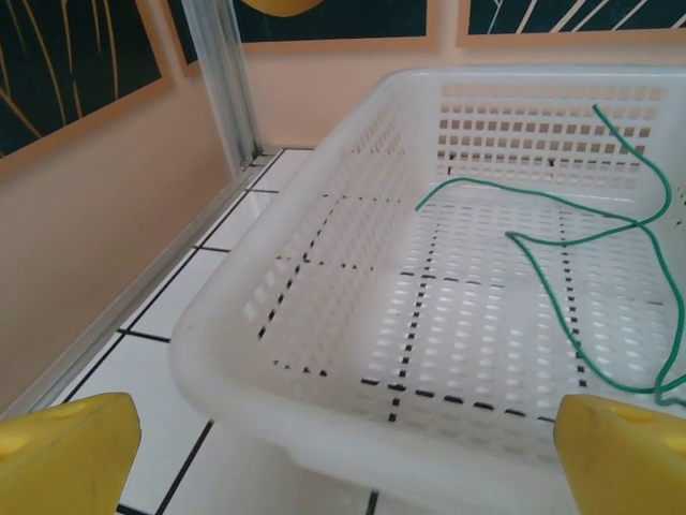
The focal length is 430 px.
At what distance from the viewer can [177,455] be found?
0.227 meters

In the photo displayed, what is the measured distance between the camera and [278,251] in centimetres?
20.4

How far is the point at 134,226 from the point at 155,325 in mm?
141

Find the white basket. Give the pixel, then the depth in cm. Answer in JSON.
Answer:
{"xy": [322, 428], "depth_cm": 11.9}

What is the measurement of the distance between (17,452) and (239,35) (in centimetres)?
51.9

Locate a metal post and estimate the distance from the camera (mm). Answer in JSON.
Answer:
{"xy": [220, 75], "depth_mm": 500}

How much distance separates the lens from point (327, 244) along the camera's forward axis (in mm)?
260

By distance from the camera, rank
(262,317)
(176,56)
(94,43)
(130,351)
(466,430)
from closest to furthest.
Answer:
1. (262,317)
2. (466,430)
3. (130,351)
4. (94,43)
5. (176,56)

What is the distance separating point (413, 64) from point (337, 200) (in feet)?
0.874

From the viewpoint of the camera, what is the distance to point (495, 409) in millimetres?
225

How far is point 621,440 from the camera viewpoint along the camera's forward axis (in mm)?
74

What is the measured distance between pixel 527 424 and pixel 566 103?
10.23 inches

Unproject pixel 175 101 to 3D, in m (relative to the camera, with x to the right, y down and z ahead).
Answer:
(-0.177, -0.169, 0.451)

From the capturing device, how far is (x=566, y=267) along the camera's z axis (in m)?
0.303

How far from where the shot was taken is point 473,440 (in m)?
0.214

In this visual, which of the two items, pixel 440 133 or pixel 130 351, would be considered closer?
pixel 130 351

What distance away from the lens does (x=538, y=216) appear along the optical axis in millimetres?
354

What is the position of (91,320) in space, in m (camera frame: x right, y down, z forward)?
(-0.210, 0.051, 0.354)

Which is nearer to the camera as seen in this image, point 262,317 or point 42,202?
point 262,317
